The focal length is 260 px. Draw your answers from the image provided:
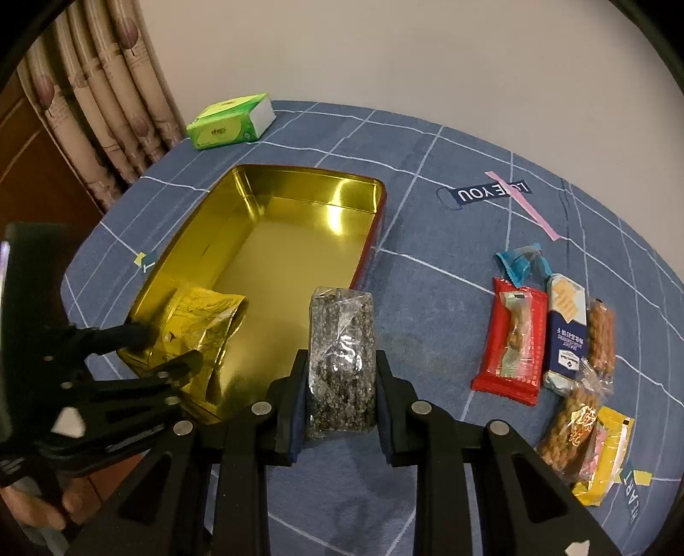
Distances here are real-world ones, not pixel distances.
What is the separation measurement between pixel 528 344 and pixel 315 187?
0.247 metres

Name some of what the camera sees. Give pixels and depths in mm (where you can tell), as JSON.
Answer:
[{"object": "blue wrapper", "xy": [520, 261], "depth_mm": 208}, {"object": "red packet", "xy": [492, 362], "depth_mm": 175}, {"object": "yellow snack packet", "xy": [201, 325], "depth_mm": 201}, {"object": "green tissue pack", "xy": [231, 122], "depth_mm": 336}, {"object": "gold tin", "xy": [299, 201], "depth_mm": 282}, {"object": "curtain", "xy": [98, 107]}]

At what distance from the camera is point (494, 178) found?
11.47 inches

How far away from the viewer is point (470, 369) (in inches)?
7.33

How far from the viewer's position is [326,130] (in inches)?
14.43

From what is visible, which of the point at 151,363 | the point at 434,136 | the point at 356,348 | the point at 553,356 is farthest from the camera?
the point at 434,136

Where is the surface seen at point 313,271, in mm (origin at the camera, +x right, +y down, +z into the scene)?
(-25, -17, 239)

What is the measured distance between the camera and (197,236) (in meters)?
0.241

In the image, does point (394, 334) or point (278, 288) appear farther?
point (278, 288)

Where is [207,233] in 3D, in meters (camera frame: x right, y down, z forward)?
(-0.143, -0.061, 0.254)

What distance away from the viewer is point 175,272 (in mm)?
224

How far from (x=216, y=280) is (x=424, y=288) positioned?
0.198m

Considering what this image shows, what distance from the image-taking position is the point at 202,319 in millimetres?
206

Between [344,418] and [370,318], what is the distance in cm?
4.4

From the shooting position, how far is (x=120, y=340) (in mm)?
153

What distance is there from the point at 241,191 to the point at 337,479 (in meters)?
0.305

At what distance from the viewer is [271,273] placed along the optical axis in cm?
24.1

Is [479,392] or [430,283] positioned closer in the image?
[479,392]
